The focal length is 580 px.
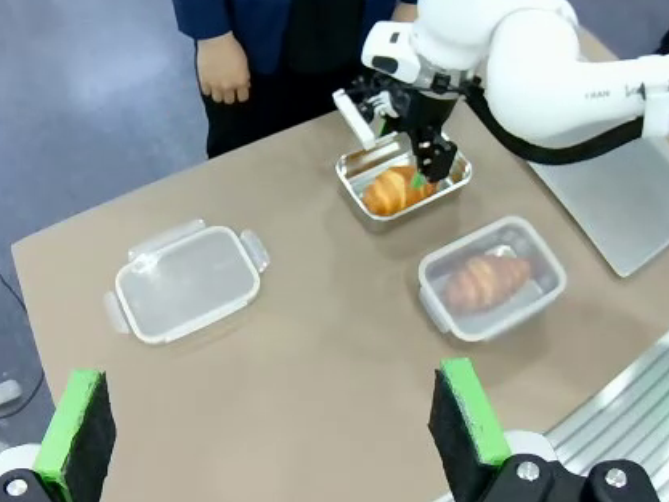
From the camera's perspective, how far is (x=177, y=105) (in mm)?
2101

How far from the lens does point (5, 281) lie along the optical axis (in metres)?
1.71

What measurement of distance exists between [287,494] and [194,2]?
2.132 ft

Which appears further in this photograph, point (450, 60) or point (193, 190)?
point (193, 190)

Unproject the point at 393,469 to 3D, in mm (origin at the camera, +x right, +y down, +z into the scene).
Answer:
(77, 268, 683)

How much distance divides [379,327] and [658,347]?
21.34 inches

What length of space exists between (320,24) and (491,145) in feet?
1.13

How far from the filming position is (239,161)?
0.89 m

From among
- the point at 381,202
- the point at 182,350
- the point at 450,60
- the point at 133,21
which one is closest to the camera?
the point at 450,60

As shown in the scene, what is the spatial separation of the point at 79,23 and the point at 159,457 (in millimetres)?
2322

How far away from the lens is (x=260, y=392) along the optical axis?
72.0 cm

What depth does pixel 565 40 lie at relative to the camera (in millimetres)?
497

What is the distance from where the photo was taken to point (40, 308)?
2.461ft

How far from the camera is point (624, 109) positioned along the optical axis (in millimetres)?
469

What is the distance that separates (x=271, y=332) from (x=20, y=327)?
4.165 ft

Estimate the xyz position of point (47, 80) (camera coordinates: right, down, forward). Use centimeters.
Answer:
(-119.2, -70.8, 215.2)

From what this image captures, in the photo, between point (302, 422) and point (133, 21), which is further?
point (133, 21)

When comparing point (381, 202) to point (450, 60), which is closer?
point (450, 60)

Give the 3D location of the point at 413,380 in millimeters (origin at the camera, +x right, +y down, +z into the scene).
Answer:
(104, 168, 741)

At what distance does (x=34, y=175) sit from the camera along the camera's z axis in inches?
75.57

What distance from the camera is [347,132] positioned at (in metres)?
0.93

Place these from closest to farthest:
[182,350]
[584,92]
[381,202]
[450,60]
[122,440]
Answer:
[584,92] < [450,60] < [122,440] < [182,350] < [381,202]

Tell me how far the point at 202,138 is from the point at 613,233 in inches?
60.14
